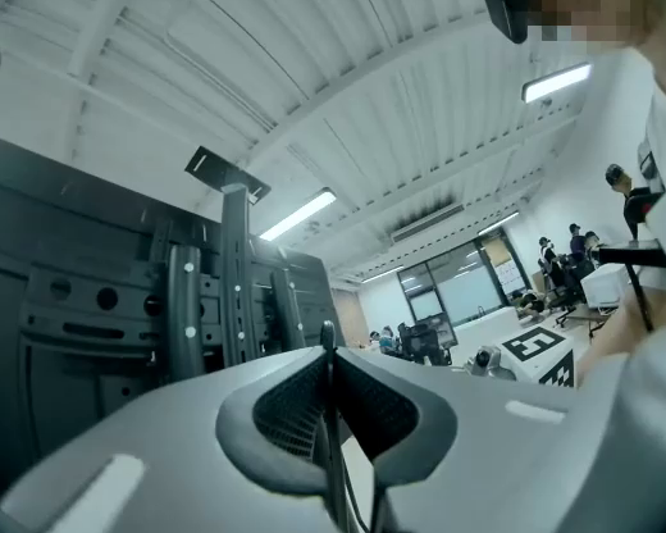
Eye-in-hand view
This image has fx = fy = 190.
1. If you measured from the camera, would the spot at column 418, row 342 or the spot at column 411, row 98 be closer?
Looking at the spot at column 418, row 342 and the spot at column 411, row 98, the camera sits closer to the spot at column 411, row 98.
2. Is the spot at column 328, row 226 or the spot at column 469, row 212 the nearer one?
When the spot at column 328, row 226 and the spot at column 469, row 212 are compared by distance to the camera, the closer is the spot at column 328, row 226.
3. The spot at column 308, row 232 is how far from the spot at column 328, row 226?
The straight-line distance between the spot at column 328, row 226 and the spot at column 308, row 232 is 0.33 m.
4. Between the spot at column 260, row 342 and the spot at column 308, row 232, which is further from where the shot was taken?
Of the spot at column 308, row 232 and the spot at column 260, row 342, the more remote from the camera is the spot at column 308, row 232.
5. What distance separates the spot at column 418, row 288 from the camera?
The estimated depth of the spot at column 418, row 288 from the camera is 5.20 m.
